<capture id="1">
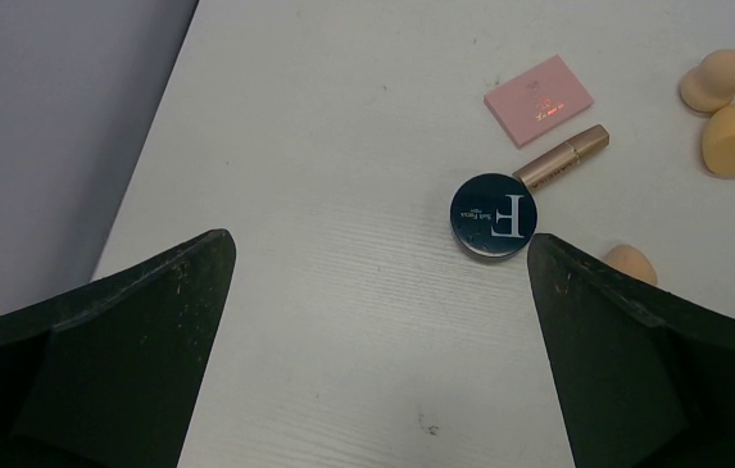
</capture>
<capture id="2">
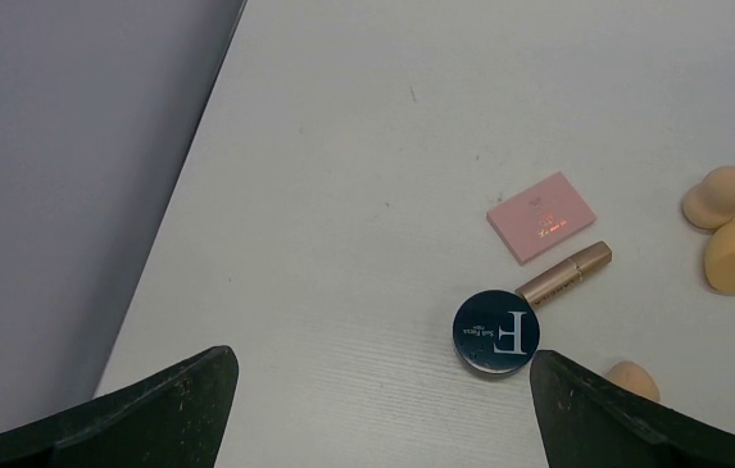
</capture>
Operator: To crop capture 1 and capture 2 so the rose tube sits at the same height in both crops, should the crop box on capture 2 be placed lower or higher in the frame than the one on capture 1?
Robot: Lower.
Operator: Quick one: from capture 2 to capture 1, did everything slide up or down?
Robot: Up.
